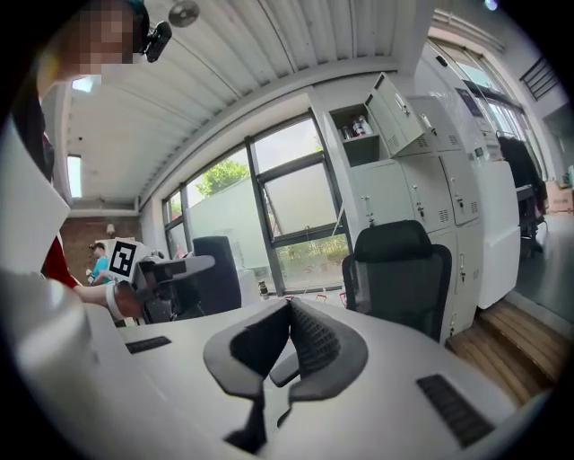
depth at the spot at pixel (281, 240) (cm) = 164.5
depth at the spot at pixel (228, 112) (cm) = 134.4
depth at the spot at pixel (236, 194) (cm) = 184.5
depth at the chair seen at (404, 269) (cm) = 51.7
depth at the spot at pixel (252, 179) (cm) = 167.2
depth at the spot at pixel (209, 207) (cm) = 204.8
